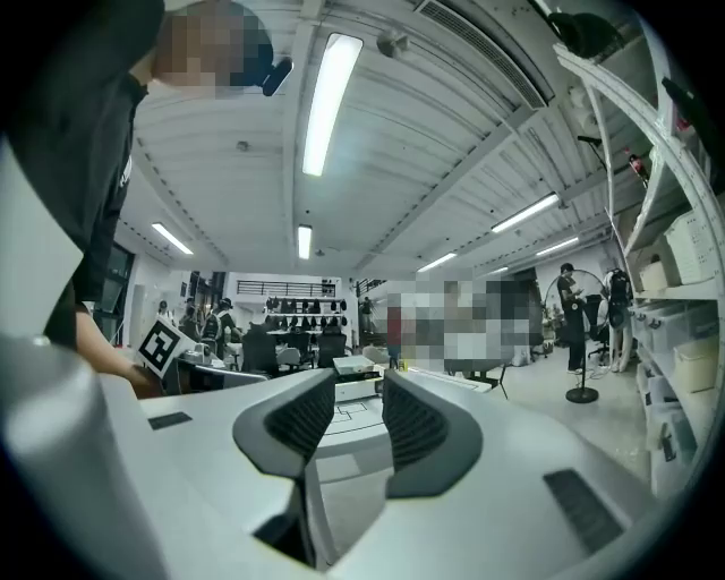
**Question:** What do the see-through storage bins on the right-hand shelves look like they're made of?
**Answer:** They look like they're made of clear plastic.

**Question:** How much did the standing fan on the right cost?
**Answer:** Can't tell from the photo.

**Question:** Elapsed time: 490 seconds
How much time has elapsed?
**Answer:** 490 seconds

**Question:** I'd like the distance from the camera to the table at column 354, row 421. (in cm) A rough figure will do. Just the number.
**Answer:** 47

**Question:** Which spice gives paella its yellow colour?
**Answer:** Saffron

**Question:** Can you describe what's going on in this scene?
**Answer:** This is a wide fisheye view of a bright indoor workspace with a white ceiling and long strip lights. A pair of dark, ridged gripper fingers is in the foreground, and a person in dark clothing stands close by on the left. Further back there are several people, chairs, desks and shelves, and some areas have been pixelated.

